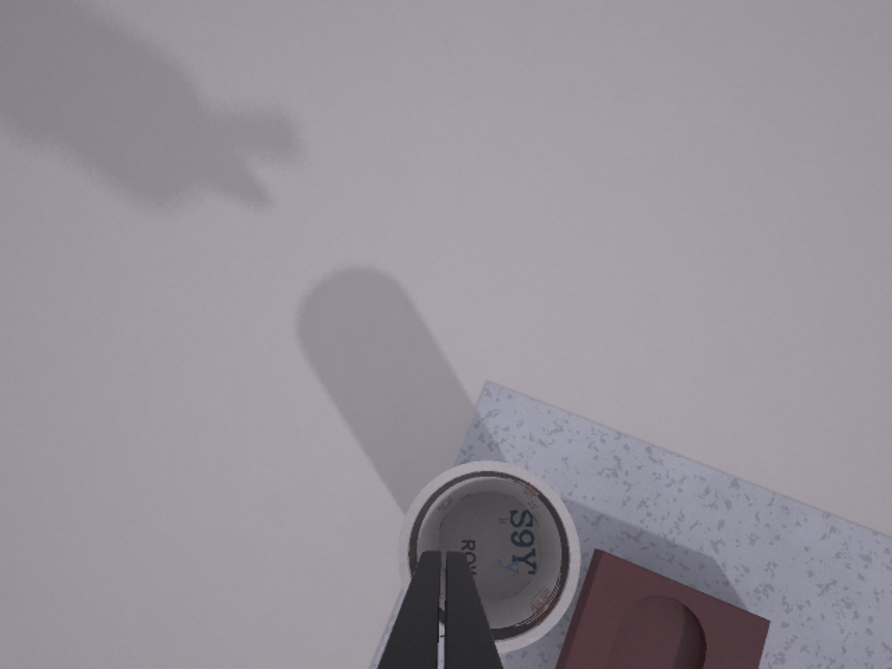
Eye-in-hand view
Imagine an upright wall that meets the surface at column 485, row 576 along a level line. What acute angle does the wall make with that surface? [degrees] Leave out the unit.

90

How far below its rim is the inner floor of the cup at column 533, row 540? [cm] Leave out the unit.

8.0

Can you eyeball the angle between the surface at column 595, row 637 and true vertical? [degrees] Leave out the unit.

90

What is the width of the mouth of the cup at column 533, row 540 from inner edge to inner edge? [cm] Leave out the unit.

4.9

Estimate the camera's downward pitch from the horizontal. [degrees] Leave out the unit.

73

